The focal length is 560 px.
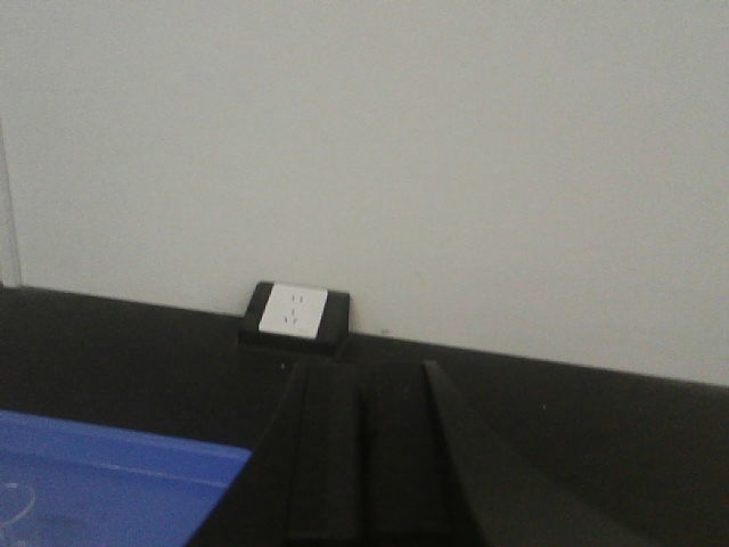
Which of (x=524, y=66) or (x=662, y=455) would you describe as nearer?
(x=662, y=455)

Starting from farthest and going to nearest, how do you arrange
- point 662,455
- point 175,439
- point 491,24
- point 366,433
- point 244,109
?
point 244,109
point 491,24
point 662,455
point 175,439
point 366,433

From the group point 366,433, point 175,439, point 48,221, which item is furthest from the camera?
point 48,221

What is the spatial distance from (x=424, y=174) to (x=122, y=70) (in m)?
0.466

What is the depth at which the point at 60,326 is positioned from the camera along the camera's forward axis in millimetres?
841

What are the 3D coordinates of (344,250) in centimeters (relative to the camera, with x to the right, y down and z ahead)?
(-3.2, -1.0, 84.6)

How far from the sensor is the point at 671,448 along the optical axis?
65.1 centimetres

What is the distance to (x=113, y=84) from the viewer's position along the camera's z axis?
32.95 inches

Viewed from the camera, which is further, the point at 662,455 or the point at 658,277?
the point at 658,277

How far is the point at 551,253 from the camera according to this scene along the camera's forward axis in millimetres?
792

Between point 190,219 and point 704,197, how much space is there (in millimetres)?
722

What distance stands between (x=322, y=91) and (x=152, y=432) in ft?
1.591

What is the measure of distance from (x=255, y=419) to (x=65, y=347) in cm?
32.3

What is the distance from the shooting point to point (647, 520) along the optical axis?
0.546m

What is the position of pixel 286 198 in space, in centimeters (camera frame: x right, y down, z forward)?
(-11.8, -8.7, 83.9)

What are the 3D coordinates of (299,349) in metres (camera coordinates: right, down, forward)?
(-0.094, 0.131, 0.798)

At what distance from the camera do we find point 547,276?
80.2cm

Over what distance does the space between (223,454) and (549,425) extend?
37.9 centimetres

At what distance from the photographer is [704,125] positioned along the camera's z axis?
0.713 m

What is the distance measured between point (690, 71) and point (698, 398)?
417 millimetres

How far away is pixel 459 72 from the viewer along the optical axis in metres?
0.746

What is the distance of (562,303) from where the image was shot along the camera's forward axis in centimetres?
80.9

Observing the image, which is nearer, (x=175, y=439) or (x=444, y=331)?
(x=175, y=439)
